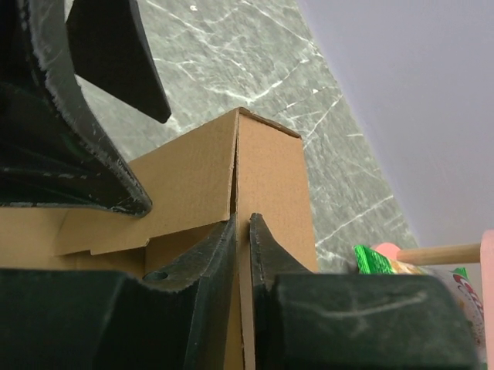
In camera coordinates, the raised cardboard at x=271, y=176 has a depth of 0.17 m.
